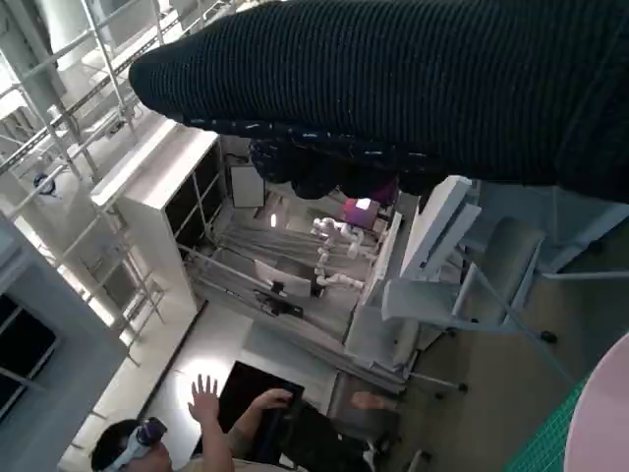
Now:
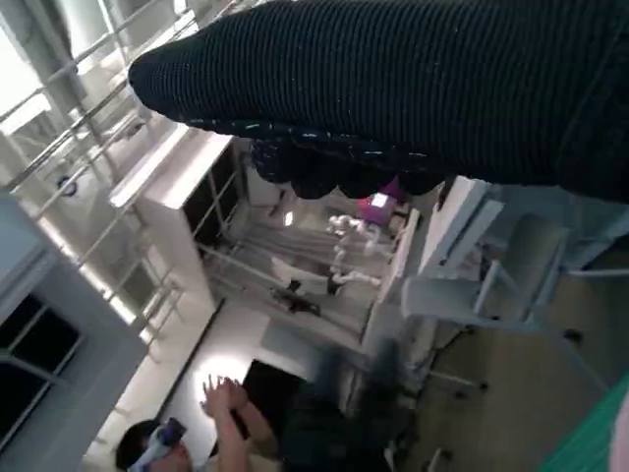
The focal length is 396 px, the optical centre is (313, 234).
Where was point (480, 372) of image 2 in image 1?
[460, 373]
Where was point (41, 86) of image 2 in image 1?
[17, 81]
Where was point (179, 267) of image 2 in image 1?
[160, 269]
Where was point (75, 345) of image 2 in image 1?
[51, 348]
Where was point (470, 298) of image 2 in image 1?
[449, 300]
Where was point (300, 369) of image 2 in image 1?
[283, 370]
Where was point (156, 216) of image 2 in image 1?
[138, 216]
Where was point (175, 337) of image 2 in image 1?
[156, 340]
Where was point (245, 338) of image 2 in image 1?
[227, 341]
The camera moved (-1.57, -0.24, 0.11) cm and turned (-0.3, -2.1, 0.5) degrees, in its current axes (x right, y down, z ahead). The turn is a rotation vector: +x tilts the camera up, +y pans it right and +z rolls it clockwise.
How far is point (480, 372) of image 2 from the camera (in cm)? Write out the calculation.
Match in image 1: (460, 373)
Lens distortion: small
Without the rotation = (460, 373) rotated by (0.3, 2.1, -0.5) degrees = (478, 371)
Parallax in x = 478 - 480 = -2 px, too small to triangulate
Depth by eye ≈ 273.0 cm
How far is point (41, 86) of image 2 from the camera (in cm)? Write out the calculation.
Match in image 1: (17, 81)
Lens distortion: small
Without the rotation = (17, 81) rotated by (0.3, 2.1, -0.5) degrees = (37, 85)
Parallax in x = 37 - 41 = -4 px, too small to triangulate
Depth by eye ≈ 210.4 cm
